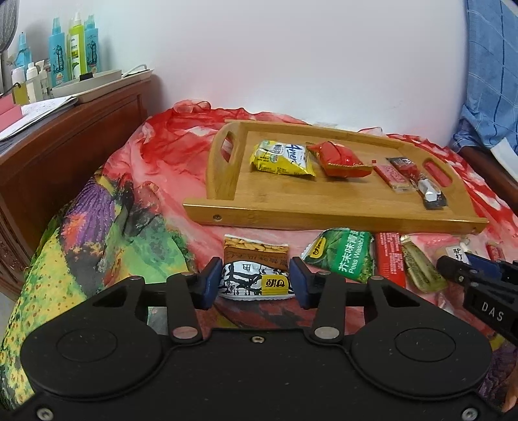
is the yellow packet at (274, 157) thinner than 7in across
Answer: Yes.
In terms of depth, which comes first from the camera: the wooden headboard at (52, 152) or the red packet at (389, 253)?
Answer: red packet
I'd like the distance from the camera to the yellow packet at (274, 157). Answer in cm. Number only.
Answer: 29.2
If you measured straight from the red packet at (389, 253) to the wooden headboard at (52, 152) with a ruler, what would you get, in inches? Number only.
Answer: 17.0
